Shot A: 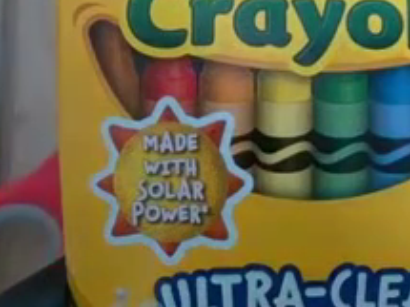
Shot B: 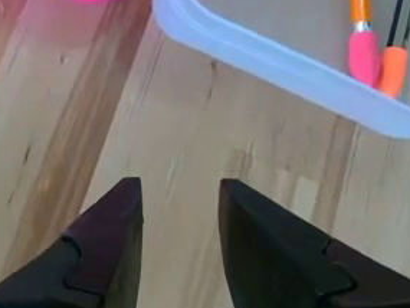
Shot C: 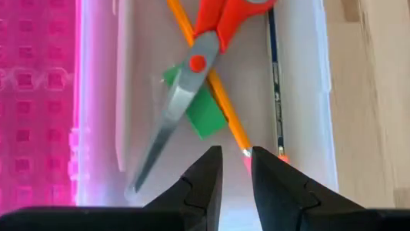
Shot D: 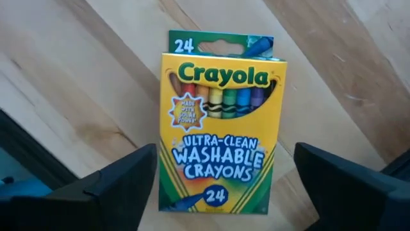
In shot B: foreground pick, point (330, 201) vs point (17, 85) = Point (17, 85)
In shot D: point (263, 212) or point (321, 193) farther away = Point (263, 212)
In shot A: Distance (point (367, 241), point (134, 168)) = 3.3 centimetres
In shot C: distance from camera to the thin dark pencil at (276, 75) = 16.7 centimetres
